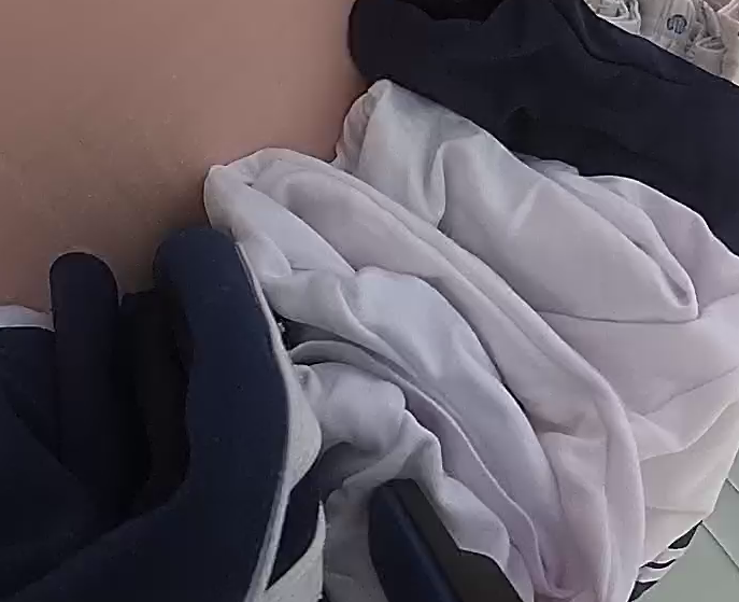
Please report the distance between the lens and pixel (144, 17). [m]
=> Roughly 0.115 m.
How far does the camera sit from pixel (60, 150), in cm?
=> It's 11.8 cm away.
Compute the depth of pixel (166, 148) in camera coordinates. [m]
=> Close to 0.136 m.
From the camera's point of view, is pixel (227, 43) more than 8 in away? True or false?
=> False
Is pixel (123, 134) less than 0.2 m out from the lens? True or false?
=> True
